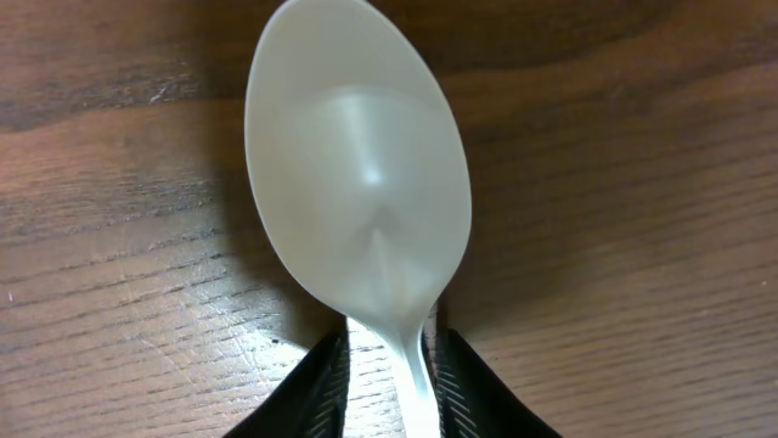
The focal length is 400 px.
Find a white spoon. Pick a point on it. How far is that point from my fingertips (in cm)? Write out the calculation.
Where the fingertips would meet: pixel (384, 362), depth: about 9.5 cm
White spoon: pixel (355, 156), depth: about 7.5 cm
Forward = object depth - fingertip depth = 7.5 - 9.5 = -2.0 cm
Right of the fingertips: about -0.5 cm
Down from the fingertips: about -4.6 cm
Total distance = sqrt(forward^2 + right^2 + down^2) = sqrt((-2.0)^2 + (-0.5)^2 + (-4.6)^2) = 5.0 cm
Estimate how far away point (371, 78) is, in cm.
7.1
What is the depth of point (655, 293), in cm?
9.8
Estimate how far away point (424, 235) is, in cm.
8.2
